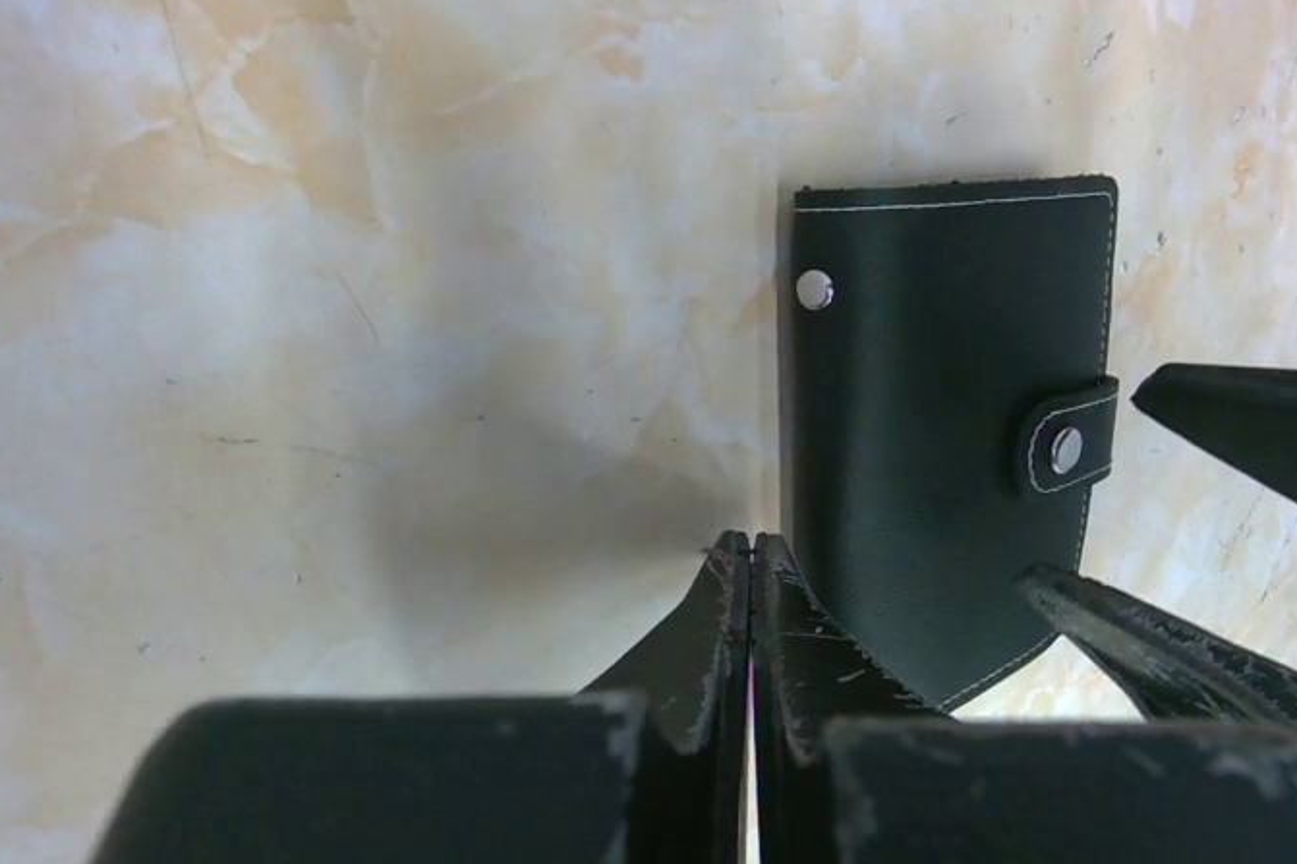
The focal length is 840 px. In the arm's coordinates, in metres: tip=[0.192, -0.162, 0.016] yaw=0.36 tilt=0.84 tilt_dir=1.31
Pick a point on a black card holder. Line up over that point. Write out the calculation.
Black card holder: pixel (951, 389)
Where the gripper would land: (729, 543)
Gap right in the picture ≈ 0.037 m
Gap up in the picture ≈ 0.029 m
Picture right, in the arm's axes = (cos(yaw), sin(yaw)) = (cos(0.36), sin(0.36)) = (0.936, 0.352)
Picture up, in the arm's axes = (-sin(yaw), cos(yaw)) = (-0.352, 0.936)
Move = gap right × picture right + gap up × picture up = 0.037 × (0.936, 0.352) + 0.029 × (-0.352, 0.936) = (0.024, 0.040) m
Target = tip + move = (0.192, -0.162) + (0.024, 0.040) = (0.216, -0.122) m
Distance to move = √(0.024² + 0.040²) = 0.047 m
Lined up to begin with (within 0.02 m)? 0.047 ≥ 0.02, so no
